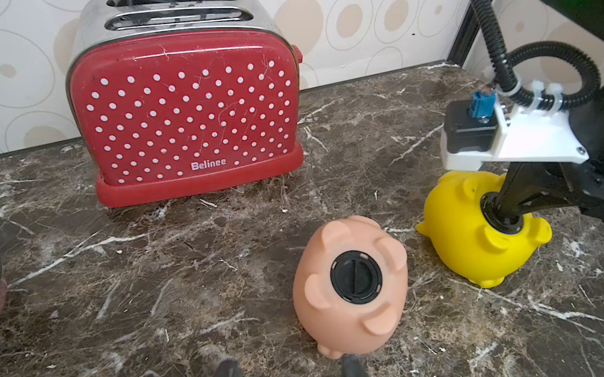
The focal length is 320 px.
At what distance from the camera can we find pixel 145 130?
0.350 metres

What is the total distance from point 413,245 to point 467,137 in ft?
0.654

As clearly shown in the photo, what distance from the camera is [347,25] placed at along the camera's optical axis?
2.114ft

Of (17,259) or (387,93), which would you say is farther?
(387,93)

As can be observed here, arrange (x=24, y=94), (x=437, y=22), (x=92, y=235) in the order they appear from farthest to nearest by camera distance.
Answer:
1. (x=437, y=22)
2. (x=24, y=94)
3. (x=92, y=235)

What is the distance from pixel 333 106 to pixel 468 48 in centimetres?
42.1

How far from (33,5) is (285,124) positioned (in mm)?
352

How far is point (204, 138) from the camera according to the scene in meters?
0.381

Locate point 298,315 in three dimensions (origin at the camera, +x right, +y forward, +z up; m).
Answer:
(-0.004, 0.289, -0.107)

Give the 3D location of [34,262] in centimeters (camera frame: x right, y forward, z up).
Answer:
(-30.6, 35.4, -7.9)

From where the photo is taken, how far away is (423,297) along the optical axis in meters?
0.374

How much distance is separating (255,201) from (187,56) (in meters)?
0.194

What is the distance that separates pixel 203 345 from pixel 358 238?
0.599ft

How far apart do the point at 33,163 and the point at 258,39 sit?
374mm

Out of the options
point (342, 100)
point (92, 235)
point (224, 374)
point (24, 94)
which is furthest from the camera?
point (342, 100)

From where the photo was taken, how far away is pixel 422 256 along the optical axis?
1.349 feet

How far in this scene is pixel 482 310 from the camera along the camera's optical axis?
371 millimetres

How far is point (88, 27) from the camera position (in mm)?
327

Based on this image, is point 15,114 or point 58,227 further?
point 15,114

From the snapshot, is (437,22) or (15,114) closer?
(15,114)

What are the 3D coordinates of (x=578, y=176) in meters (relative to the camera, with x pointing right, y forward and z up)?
(0.197, 0.241, 0.008)

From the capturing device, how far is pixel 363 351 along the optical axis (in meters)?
0.273

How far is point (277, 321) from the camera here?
33.9 cm
